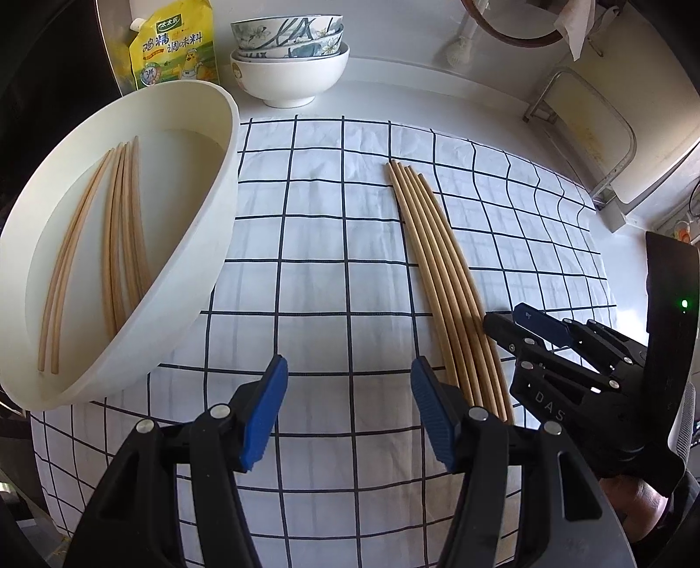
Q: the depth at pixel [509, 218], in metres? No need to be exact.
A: Around 0.24 metres.
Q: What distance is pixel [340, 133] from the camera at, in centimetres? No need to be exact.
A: Roughly 23 centimetres from the viewpoint.
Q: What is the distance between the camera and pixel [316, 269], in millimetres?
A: Looks like 185 millimetres.
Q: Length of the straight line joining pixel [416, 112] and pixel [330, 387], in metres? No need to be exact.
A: I'd say 0.34 metres.
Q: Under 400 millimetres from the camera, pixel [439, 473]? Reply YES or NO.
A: YES
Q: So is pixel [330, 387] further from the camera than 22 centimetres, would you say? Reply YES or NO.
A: NO
